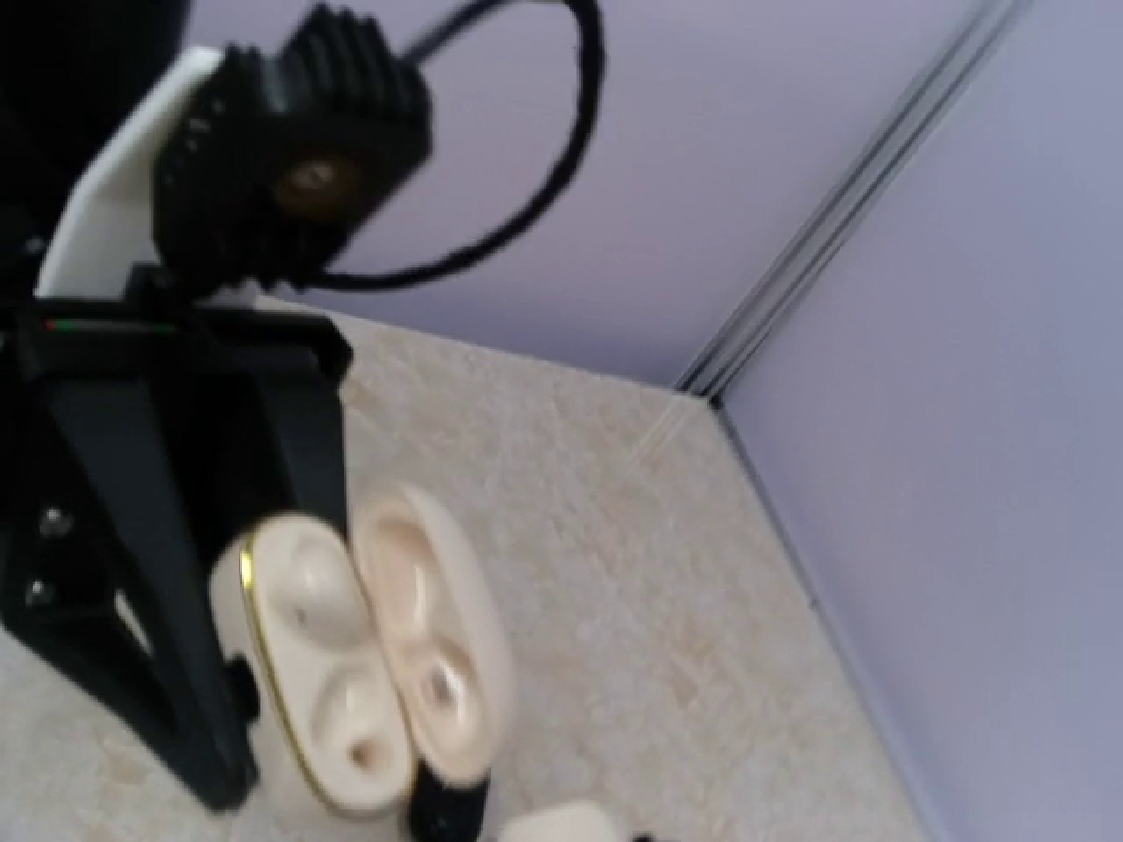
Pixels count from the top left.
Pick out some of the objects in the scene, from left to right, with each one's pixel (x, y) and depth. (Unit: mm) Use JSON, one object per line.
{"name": "white plastic object", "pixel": [104, 228], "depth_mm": 164}
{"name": "white plastic object", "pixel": [329, 735], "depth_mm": 136}
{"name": "white plastic object", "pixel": [446, 648], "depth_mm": 146}

